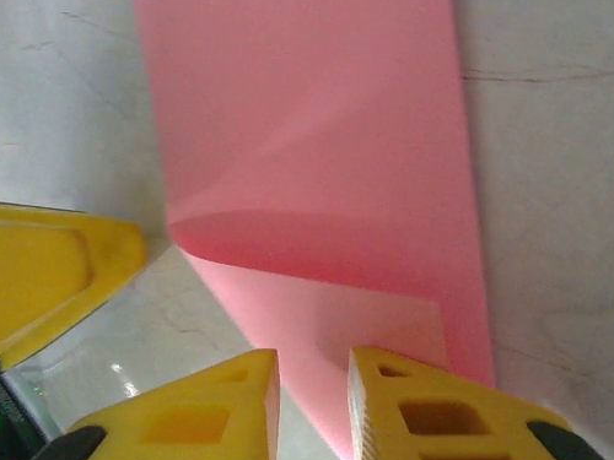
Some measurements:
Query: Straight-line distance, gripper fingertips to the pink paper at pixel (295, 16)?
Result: ~3.0 inches.
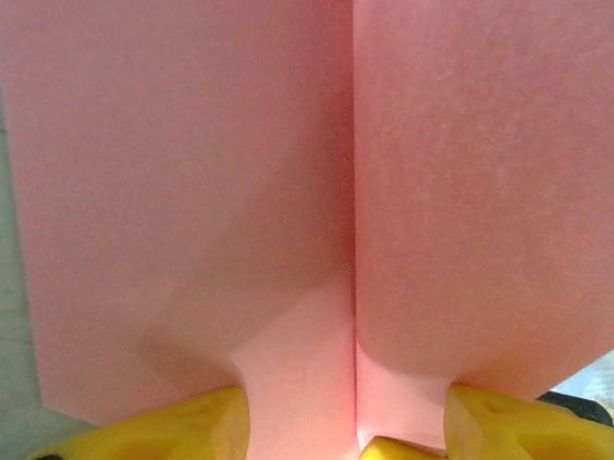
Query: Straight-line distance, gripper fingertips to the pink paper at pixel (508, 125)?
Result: ~2.6 inches.
